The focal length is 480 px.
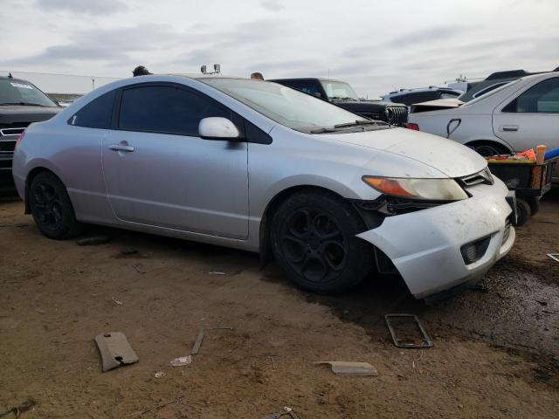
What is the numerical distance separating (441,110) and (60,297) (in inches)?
194

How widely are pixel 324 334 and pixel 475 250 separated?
3.38ft

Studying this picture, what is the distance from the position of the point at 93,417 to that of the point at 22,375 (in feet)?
1.93

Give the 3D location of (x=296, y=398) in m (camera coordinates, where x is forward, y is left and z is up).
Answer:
(2.20, -0.08, -0.86)

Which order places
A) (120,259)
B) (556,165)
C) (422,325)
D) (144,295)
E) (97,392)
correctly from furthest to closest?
1. (556,165)
2. (120,259)
3. (144,295)
4. (422,325)
5. (97,392)

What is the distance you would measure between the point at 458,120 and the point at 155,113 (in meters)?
3.79

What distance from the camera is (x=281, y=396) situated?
2.21 meters

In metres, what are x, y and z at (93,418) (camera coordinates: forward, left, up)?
(2.08, 0.80, -0.90)

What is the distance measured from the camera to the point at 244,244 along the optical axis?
3.58m

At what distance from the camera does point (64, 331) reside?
2.88 metres

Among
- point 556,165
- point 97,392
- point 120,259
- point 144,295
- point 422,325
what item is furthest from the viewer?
point 556,165

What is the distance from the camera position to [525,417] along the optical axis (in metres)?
2.03

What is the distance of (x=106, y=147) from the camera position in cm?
415

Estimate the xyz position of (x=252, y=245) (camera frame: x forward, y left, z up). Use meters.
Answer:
(3.53, 0.19, -0.26)

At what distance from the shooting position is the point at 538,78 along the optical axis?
5.73 metres

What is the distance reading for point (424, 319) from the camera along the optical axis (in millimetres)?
2949

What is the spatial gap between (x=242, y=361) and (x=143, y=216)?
1.95m

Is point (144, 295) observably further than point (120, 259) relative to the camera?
No

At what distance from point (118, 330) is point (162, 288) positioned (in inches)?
25.7

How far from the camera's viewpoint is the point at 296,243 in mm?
3328

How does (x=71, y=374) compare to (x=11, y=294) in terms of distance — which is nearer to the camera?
(x=71, y=374)

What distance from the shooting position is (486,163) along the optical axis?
363cm

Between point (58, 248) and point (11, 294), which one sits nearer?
point (11, 294)
